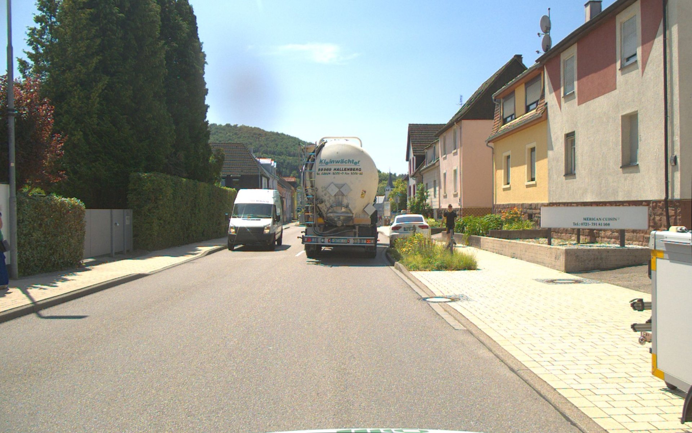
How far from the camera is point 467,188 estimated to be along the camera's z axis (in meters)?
39.3

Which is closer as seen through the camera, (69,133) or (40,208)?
(40,208)

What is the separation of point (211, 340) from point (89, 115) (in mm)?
17461

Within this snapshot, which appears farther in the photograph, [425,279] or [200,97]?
[200,97]

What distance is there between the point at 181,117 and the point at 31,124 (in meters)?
15.5

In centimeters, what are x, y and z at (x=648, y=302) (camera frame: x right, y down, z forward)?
(216, 62, 423)

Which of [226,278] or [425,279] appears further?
[226,278]

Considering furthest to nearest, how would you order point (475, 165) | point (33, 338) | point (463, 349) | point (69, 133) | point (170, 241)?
point (475, 165) > point (170, 241) > point (69, 133) > point (33, 338) > point (463, 349)

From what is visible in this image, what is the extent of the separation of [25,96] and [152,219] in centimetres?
914

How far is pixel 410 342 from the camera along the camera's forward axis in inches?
272

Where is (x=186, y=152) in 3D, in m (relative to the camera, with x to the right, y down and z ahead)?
(-7.87, -2.75, 27.72)

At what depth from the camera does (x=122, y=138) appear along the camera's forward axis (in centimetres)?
2259

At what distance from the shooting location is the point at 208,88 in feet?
116

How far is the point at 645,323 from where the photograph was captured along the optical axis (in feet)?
13.6

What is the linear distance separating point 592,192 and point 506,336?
1376 cm

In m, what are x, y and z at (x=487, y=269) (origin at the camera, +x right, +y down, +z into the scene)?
(3.50, 1.40, 15.06)

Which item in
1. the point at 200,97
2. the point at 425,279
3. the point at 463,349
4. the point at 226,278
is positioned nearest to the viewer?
the point at 463,349

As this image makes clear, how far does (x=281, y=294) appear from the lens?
11.0 meters

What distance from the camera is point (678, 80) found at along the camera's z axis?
1432cm

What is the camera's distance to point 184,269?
1653 cm

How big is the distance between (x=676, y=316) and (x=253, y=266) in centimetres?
1427

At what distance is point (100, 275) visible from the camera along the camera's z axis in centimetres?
1345

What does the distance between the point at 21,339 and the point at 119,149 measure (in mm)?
16510
